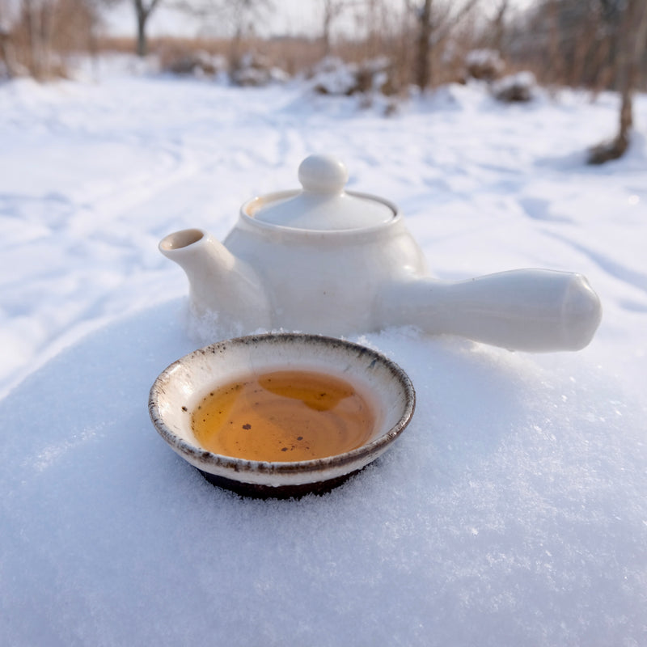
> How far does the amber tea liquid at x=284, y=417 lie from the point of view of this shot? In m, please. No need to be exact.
Around 0.26 m.
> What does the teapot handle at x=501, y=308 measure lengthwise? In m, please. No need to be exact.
Around 0.08 m.
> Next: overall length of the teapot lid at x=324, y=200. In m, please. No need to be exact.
Around 0.05 m.
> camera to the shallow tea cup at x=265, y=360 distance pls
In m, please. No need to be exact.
Around 0.27 m.
